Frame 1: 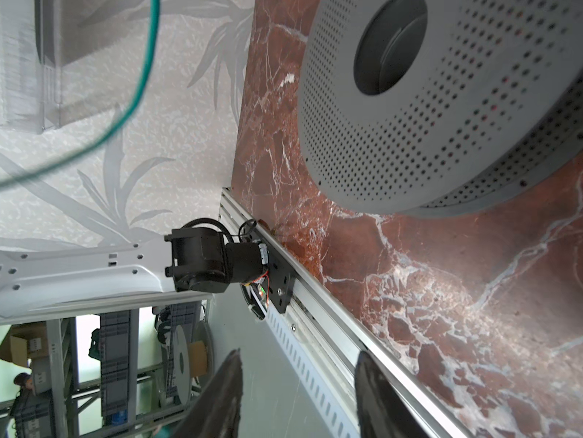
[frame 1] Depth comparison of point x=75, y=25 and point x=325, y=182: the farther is point x=75, y=25.
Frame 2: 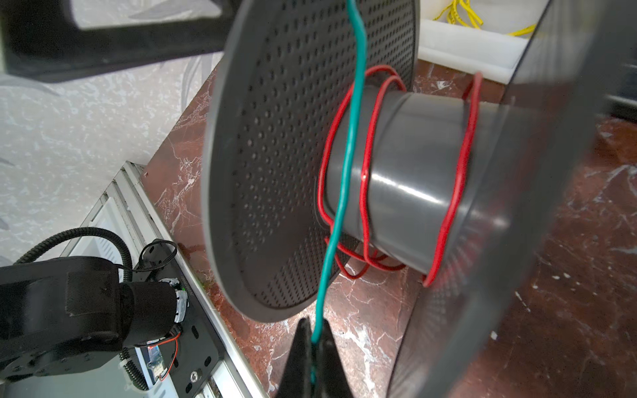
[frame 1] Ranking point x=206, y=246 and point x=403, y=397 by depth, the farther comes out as point x=206, y=246.
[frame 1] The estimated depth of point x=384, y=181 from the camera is 151 millimeters.
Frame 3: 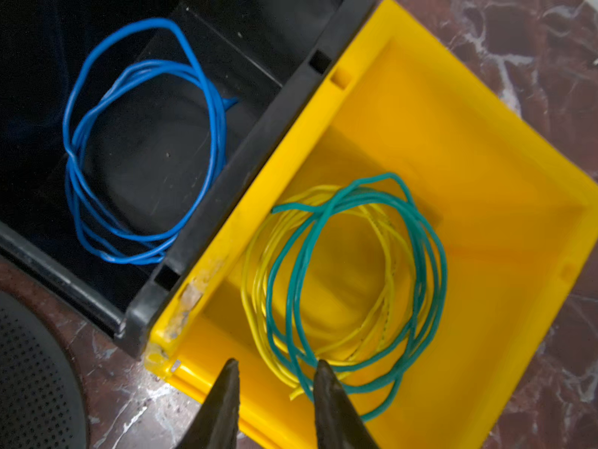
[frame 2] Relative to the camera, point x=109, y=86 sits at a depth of 384 millimeters.
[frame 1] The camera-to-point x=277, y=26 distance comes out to 435 millimeters.
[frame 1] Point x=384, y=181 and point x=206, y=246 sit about 271 millimeters from each other.
